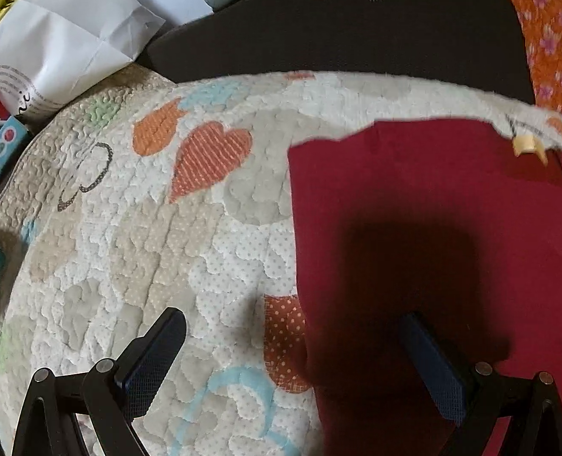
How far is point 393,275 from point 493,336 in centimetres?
8.0

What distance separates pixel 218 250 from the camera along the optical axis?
0.192 m

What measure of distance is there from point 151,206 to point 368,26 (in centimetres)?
33.4

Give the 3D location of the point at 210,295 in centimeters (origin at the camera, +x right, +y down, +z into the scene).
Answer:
(-5.1, 4.8, 17.6)

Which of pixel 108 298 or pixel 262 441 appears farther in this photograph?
pixel 108 298

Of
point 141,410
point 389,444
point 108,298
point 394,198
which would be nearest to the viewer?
point 141,410

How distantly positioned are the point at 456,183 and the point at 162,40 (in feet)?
1.623

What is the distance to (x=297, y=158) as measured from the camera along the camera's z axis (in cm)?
20.1

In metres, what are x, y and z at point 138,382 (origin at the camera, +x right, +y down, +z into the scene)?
(-0.047, 0.049, 0.064)

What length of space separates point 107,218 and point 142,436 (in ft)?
0.687

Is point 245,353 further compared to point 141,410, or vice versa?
point 245,353

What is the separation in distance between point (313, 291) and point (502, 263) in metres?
0.131

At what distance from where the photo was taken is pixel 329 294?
0.483ft

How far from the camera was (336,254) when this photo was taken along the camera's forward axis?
157 millimetres

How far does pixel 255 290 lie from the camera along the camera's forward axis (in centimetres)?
17.2

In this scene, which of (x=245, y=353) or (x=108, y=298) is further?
(x=108, y=298)

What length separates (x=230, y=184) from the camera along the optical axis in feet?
0.717

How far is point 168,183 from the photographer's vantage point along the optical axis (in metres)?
0.236

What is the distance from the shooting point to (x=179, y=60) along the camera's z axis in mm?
361

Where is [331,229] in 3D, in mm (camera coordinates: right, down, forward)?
(32, 1, 165)

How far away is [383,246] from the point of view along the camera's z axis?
0.495 ft

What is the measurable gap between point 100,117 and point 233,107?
0.989 ft

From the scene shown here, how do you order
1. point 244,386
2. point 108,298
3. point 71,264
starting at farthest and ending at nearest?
1. point 71,264
2. point 108,298
3. point 244,386
